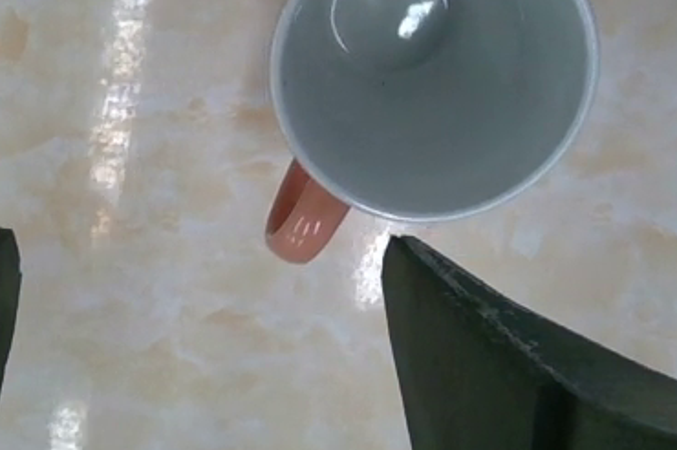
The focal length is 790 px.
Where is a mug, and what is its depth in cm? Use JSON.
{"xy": [434, 50], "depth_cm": 29.3}
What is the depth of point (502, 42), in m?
0.249
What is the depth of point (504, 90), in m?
0.238
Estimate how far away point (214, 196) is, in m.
0.325
